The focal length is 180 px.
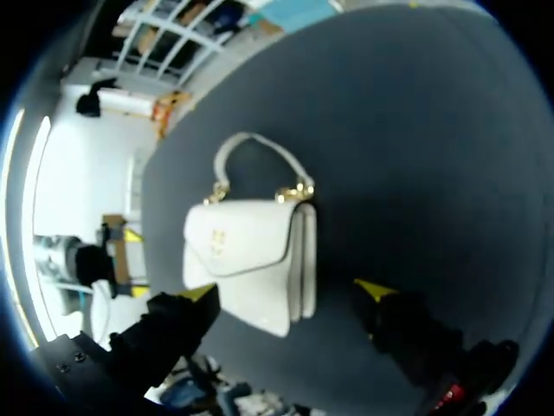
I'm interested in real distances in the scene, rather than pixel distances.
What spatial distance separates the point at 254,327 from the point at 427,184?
0.971 ft

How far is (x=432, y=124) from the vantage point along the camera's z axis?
0.12m

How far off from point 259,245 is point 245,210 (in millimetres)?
43

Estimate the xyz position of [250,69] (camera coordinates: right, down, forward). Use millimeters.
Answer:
(-68, -283, 272)

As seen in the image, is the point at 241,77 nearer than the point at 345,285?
No

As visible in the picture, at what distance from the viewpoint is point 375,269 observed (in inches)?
6.31

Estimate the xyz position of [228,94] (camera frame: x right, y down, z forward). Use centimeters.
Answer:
(-11.8, -24.8, 30.6)

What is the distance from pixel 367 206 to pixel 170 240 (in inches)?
19.12

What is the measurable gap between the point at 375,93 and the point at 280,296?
0.772 ft

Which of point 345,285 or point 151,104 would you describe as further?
point 151,104

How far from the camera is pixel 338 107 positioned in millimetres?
182

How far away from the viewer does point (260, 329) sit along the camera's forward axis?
24.0 centimetres

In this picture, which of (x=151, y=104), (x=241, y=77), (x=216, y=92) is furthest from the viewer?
(x=151, y=104)

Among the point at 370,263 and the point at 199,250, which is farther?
the point at 199,250

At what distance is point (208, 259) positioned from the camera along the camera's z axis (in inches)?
8.51

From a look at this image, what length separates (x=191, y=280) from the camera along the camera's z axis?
24.2cm

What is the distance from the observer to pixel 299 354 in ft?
0.66

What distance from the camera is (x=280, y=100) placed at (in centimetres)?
22.8

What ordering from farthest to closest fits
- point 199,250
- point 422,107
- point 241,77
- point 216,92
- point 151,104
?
1. point 151,104
2. point 216,92
3. point 241,77
4. point 199,250
5. point 422,107

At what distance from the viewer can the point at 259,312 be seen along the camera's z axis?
16.8cm

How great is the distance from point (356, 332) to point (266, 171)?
0.748 ft

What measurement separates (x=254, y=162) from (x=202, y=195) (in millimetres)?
142

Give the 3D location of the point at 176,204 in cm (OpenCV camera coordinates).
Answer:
(-27.7, -2.9, 40.9)
